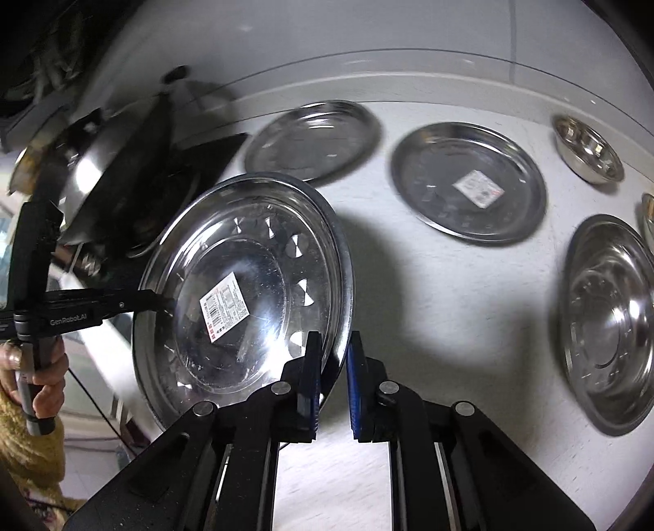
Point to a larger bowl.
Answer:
(609, 322)

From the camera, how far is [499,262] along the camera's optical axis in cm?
18.2

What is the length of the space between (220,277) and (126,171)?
0.860 ft

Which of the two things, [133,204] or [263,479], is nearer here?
[263,479]

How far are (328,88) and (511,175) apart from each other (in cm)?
30.8

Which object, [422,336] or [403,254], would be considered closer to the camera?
[422,336]

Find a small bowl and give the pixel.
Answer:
(589, 148)

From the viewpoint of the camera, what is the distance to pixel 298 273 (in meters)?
0.143

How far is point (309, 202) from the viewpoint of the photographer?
153 mm

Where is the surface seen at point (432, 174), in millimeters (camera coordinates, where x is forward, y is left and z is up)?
(235, -111, 108)

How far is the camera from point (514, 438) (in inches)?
4.78

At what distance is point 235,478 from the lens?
0.127 feet

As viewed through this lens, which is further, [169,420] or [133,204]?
[133,204]

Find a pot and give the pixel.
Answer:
[82, 163]

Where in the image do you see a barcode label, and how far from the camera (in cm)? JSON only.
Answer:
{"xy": [224, 308], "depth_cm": 15.7}

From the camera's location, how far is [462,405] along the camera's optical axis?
6.3 cm

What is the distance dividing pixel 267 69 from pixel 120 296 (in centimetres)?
42.4

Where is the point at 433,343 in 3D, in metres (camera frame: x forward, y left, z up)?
(0.175, -0.080, -0.051)

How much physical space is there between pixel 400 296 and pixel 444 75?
33.0 centimetres

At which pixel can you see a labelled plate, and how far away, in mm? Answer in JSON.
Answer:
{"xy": [469, 184], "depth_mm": 220}

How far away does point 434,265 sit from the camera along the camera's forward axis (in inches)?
7.84

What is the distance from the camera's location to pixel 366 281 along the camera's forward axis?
8.28 inches
